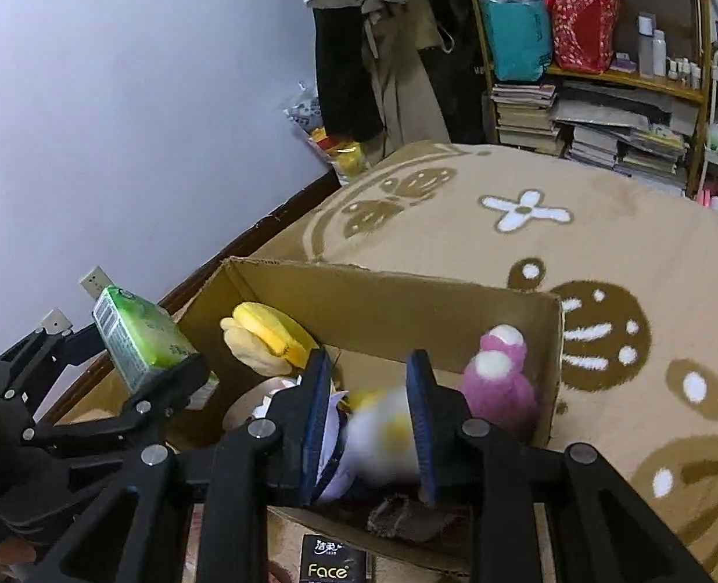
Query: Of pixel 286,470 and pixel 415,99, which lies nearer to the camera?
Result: pixel 286,470
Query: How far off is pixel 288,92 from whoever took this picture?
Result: 43.0 inches
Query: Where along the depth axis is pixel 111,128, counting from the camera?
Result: 30.2 inches
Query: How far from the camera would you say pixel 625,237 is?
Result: 12.0 inches
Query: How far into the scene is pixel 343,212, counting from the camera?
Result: 19.8 inches
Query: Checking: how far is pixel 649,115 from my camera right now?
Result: 26.9 inches
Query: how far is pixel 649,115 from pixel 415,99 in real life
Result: 29.4 inches
